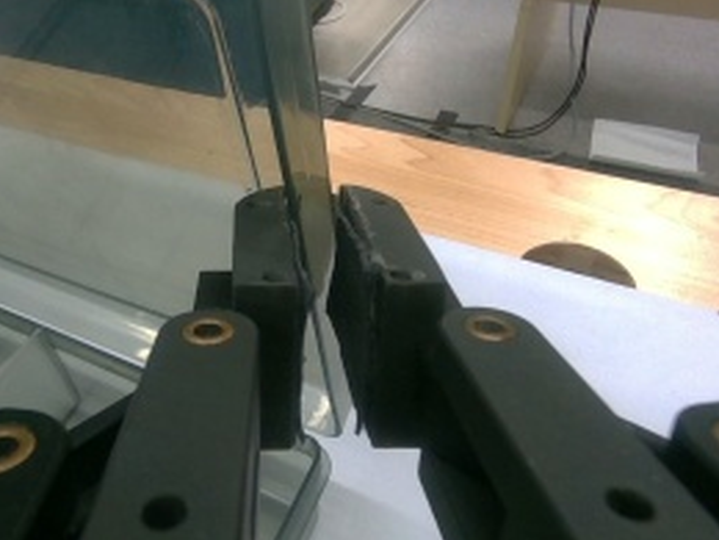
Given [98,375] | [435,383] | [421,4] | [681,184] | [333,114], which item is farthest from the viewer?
[421,4]

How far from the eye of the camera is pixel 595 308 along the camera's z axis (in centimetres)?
24.7

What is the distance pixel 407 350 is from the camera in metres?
0.083

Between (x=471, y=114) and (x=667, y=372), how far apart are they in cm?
151.1

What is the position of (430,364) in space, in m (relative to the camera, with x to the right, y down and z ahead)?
(0.009, 0.012, 0.080)

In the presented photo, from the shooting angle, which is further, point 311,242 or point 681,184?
point 681,184

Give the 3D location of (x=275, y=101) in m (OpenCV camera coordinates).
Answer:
(-0.012, -0.024, 0.083)

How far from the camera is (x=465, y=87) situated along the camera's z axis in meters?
1.758

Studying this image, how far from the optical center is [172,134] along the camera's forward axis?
0.318 ft

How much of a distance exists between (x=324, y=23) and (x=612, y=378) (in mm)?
2085

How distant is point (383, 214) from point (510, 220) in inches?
8.79

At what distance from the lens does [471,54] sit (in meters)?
1.900

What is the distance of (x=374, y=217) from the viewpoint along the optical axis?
0.100 m

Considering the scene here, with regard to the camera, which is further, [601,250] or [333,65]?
[333,65]

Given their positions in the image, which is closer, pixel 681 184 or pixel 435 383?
pixel 435 383

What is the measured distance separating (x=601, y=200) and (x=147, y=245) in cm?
25.3

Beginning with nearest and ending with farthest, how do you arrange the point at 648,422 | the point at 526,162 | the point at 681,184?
the point at 648,422, the point at 526,162, the point at 681,184

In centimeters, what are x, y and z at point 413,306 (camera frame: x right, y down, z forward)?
(0.7, 0.5, 8.2)

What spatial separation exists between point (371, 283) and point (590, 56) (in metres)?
1.997

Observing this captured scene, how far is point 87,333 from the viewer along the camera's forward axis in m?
0.176

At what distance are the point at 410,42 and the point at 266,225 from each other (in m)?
2.014

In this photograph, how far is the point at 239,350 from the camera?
69 mm

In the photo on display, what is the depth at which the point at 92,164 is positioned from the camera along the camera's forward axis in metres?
0.119
